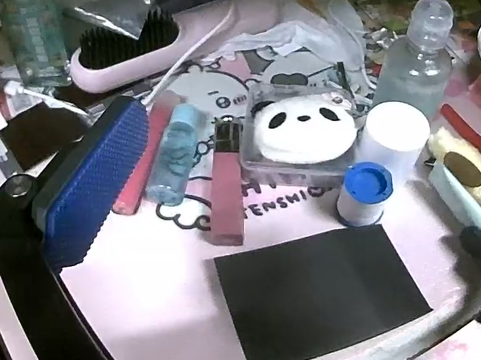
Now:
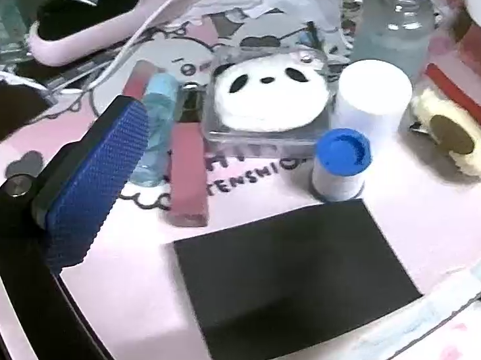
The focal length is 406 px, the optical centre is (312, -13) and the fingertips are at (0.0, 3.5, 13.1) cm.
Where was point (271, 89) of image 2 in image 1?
[306, 126]
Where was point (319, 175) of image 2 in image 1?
[344, 203]
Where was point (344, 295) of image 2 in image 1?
[361, 309]
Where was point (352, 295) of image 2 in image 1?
[369, 308]
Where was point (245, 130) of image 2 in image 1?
[280, 161]
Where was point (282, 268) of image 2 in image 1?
[307, 283]
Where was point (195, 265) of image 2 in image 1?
[232, 279]
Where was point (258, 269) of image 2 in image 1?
[285, 283]
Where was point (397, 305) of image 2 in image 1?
[409, 318]
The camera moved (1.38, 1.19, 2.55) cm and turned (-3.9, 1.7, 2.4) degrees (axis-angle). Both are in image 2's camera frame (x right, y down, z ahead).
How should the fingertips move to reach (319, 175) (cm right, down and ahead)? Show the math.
In image 1: (344, 203)
Lens distortion: too large to triangulate
Depth ≈ 19.2 cm
Right of the camera ≈ 0.4 cm
Down from the camera ≈ 9.6 cm
From the fingertips = (right, down, depth) − fingertips = (0.4, 9.6, 19.2) − (0.0, 3.5, 13.1) = (0.4, 6.1, 6.1) cm
If I closed now, would that point be between the fingertips? no
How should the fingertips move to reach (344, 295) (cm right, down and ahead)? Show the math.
In image 1: (361, 309)
Lens distortion: too large to triangulate
Depth ≈ 14.2 cm
Right of the camera ≈ 1.4 cm
Down from the camera ≈ 13.8 cm
From the fingertips = (right, down, depth) − fingertips = (1.4, 13.8, 14.2) − (0.0, 3.5, 13.1) = (1.4, 10.3, 1.1) cm
If I closed now, would that point be between the fingertips? no
